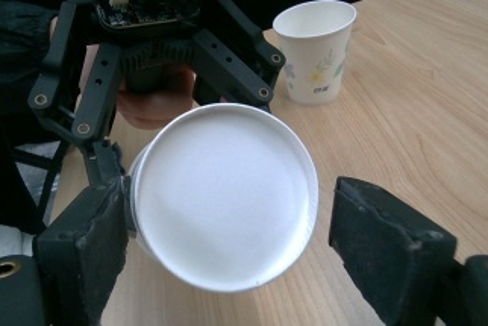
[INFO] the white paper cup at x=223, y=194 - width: 2.1 inches
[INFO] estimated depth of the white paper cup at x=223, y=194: 3.8 inches
